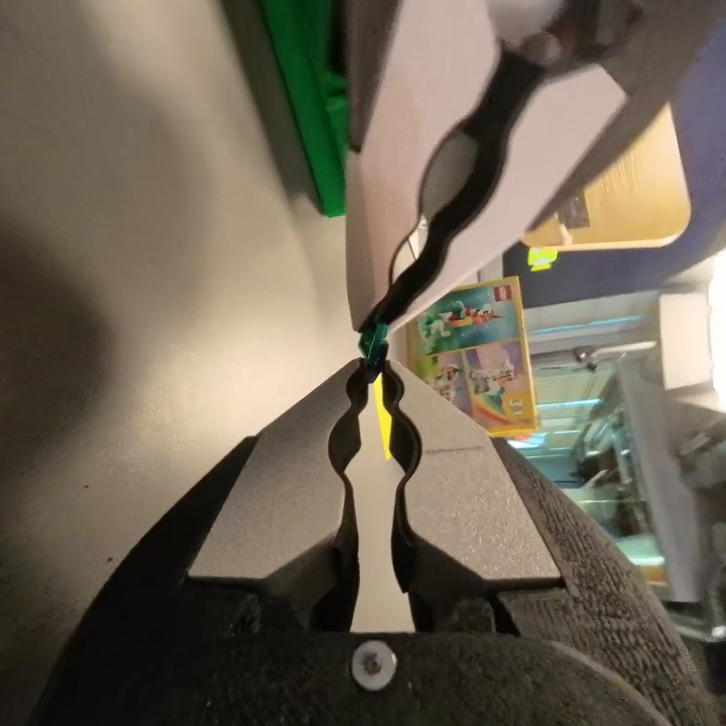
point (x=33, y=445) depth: 85 millimeters
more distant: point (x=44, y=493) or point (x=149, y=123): point (x=149, y=123)
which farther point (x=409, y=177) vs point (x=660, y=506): point (x=660, y=506)
